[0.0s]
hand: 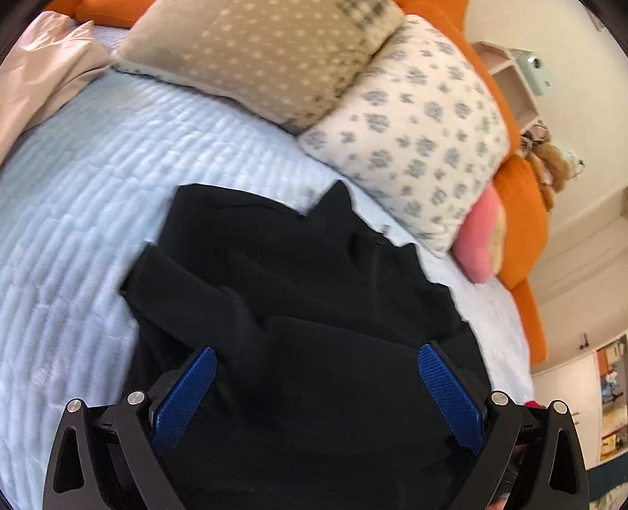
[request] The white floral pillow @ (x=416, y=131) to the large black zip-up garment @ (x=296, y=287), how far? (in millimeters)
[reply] About 326 millimetres apart.
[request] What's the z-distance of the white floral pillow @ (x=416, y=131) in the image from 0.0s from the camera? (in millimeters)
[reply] Approximately 357 millimetres.
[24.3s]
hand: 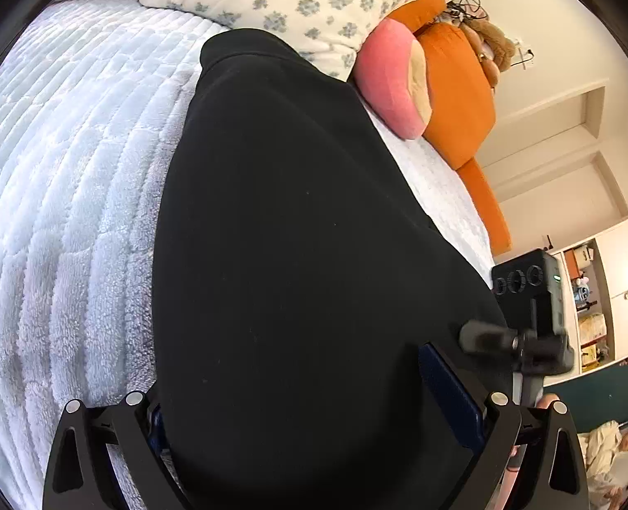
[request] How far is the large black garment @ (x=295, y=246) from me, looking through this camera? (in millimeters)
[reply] I'd say 102 millimetres.
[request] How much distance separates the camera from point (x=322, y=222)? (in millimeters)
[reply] Point (x=322, y=222) sits about 114 millimetres away.
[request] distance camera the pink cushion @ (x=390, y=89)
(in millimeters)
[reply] Maybe 434 millimetres.
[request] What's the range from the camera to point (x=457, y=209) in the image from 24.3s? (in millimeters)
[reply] 724 millimetres or so.
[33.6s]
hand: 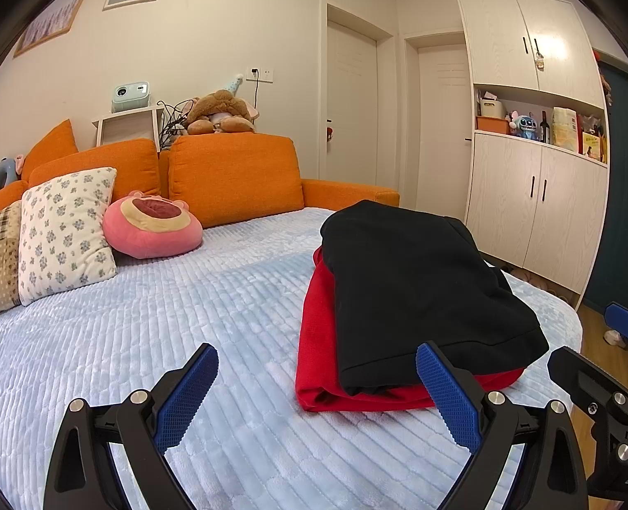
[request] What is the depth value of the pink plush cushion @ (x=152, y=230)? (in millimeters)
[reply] Estimated at 622 millimetres.
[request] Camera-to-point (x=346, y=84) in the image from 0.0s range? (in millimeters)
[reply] 343 millimetres, roughly.
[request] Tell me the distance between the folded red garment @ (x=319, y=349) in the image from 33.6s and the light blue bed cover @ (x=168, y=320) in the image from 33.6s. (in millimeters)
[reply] Estimated: 267 millimetres.
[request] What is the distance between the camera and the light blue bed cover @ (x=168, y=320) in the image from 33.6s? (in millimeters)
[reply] Depth: 354 millimetres.
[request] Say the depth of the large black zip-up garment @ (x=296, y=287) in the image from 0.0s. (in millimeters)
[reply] About 223 millimetres from the camera.
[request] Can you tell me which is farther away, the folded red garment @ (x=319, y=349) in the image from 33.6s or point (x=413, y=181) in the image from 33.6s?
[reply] Point (x=413, y=181) in the image from 33.6s is farther.
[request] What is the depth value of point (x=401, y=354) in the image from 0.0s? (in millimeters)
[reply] Maybe 216 millimetres.
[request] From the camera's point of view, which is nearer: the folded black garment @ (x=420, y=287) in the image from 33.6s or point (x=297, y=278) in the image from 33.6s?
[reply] The folded black garment @ (x=420, y=287) in the image from 33.6s sits closer.
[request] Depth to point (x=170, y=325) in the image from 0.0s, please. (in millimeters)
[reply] Approximately 121 millimetres.
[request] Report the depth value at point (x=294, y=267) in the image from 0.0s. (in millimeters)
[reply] Around 232 millimetres.
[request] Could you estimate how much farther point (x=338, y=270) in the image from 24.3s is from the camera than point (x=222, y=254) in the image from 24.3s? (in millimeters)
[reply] Close to 23 millimetres.
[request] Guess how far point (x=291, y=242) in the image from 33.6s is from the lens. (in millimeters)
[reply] I'd estimate 751 millimetres.
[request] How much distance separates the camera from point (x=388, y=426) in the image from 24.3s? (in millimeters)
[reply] The camera is 90 millimetres from point (x=388, y=426) in the image from 24.3s.
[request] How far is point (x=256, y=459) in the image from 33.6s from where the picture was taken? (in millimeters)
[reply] Approximately 165 millimetres.
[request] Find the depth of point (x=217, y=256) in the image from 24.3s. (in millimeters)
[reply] Depth: 85 millimetres.
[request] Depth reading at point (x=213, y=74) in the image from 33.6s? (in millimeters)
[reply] Close to 1020 millimetres.
